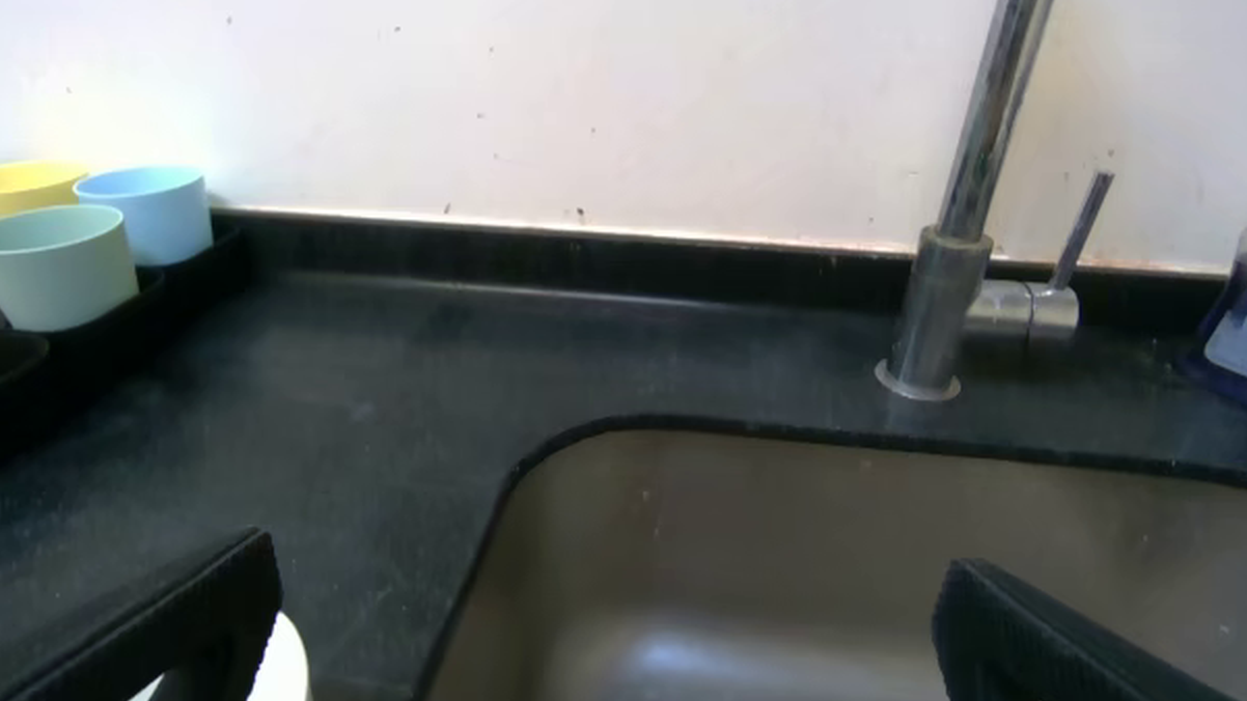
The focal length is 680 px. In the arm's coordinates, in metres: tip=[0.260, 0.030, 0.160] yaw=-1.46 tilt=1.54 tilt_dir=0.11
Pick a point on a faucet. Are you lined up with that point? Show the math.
Faucet: pixel (976, 189)
Going straight down, the gripper lands: below the image
Error right in the image: about 0.184 m
Error up in the image: about 0.278 m
Image right, in the arm's axes = (cos(yaw), sin(yaw)) = (cos(-1.46), sin(-1.46)) = (0.111, -0.994)
Image up, in the arm's axes = (-sin(yaw), cos(yaw)) = (0.994, 0.111)
Move = error right * image right + error up * image up = 0.184 * (0.111, -0.994) + 0.278 * (0.994, 0.111) = (0.297, -0.152) m
New position = tip + move = (0.260, 0.030) + (0.297, -0.152) = (0.557, -0.122) m
Length of the move = sqrt(0.297^2 + (-0.152)^2) = 0.334 m
Lined up (within 0.02 m)? 0.334 >= 0.02, so no
